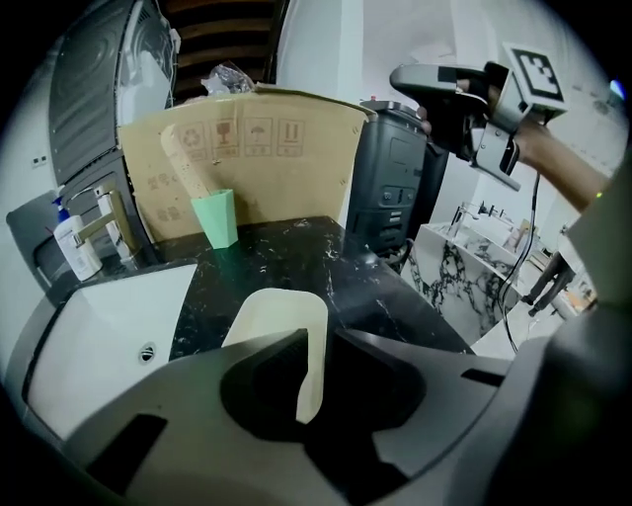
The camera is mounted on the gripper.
Input: Along the viewing direction, how far away is the point at 351,129?
a) 10.3 inches b) 20.1 inches
Output: a
Input: Determine the distance from the point at 251,148 to the cardboard box at 266,159.
a) 0.2 inches b) 1.4 inches c) 0.4 inches d) 0.7 inches
Output: b
Input: How far away from the viewer does the cardboard box at 266,159 sit?
a) 9.9 inches b) 4.5 inches
Output: a
Input: Depth to the point at 411,297, please.
a) 26.1 inches b) 3.3 inches c) 13.1 inches d) 6.5 inches
Output: d
Input: The point at 211,229 nearer to the lens than the point at 396,179?
a) No b) Yes
Output: b
Input: How much larger is the depth of the point at 337,220 than that of the point at 251,148?
a) 7.9 inches b) 34.4 inches c) 3.8 inches d) 16.5 inches
Output: a
Input: How far from the camera would you say the point at 382,228 is?
a) 34.9 inches b) 72.0 inches
Output: a
